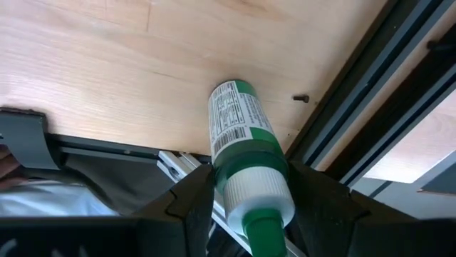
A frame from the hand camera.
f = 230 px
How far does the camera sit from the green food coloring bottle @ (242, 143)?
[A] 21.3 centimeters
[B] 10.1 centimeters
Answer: B
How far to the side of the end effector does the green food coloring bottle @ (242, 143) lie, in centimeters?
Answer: 0.5 centimeters left.
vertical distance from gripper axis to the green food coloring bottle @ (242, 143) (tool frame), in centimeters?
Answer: 1.5 centimeters up.
